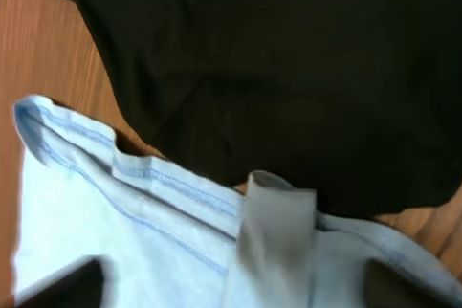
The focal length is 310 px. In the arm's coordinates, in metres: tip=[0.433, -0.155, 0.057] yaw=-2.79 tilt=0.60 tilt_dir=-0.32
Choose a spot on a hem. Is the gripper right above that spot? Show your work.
Hem: at (151, 181)
Going straight down, the gripper lands at: (291, 227)
Offset right in the picture ≈ -0.093 m
Offset up in the picture ≈ 0.014 m
Picture right, in the arm's axes = (cos(yaw), sin(yaw)) = (cos(-2.79), sin(-2.79)) = (-0.939, -0.344)
Picture up, in the arm's axes = (-sin(yaw), cos(yaw)) = (0.344, -0.939)
Move = offset right * picture right + offset up * picture up = -0.093 * (-0.939, -0.344) + 0.014 * (0.344, -0.939) = (0.092, 0.019) m
Goal = tip + move = (0.433, -0.155) + (0.092, 0.019) = (0.525, -0.136) m
Length of the move = sqrt(0.092^2 + 0.019^2) = 0.094 m
Lined up (within 0.02 m)? 0.094 >= 0.02, so no
